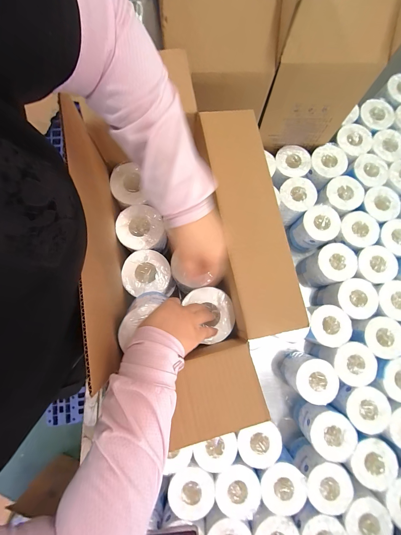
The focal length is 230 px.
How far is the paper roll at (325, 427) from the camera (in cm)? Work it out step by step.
Endpoints: (300, 398), (349, 458)
Real span ≈ 18.4 cm
Span in the image = √((349 − 300)² + (458 − 398)²) = 77 px
Distance = focal length × real span ÷ span in the image = 230 × 18.4 ÷ 77 = 55.0 cm
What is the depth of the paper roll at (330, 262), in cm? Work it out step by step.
Endpoints: (297, 273), (356, 256)
Real span ≈ 17.1 cm
Span in the image = √((356 − 297)² + (273 − 256)²) = 61 px
Distance = focal length × real span ÷ span in the image = 230 × 17.1 ÷ 61 = 64.5 cm
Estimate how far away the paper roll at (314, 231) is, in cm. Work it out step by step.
Endpoints: (288, 242), (338, 214)
Real span ≈ 16.3 cm
Span in the image = √((338 − 288)² + (242 − 214)²) = 57 px
Distance = focal length × real span ÷ span in the image = 230 × 16.3 ÷ 57 = 65.8 cm
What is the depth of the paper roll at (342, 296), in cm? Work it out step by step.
Endpoints: (318, 290), (375, 313)
Real span ≈ 16.6 cm
Span in the image = √((375 − 318)² + (313 − 290)²) = 61 px
Distance = focal length × real span ÷ span in the image = 230 × 16.6 ÷ 61 = 62.6 cm
